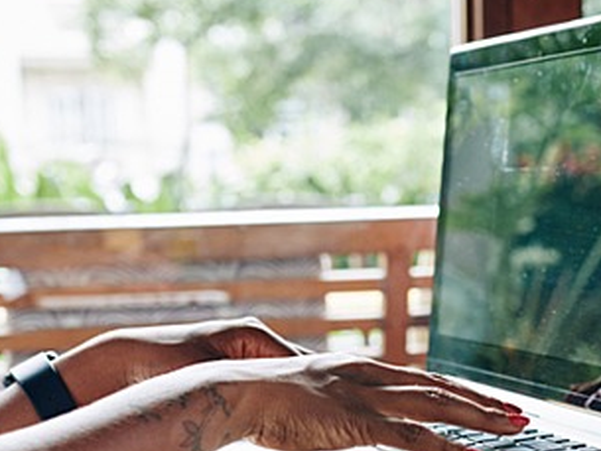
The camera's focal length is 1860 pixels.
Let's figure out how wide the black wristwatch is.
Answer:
24 millimetres
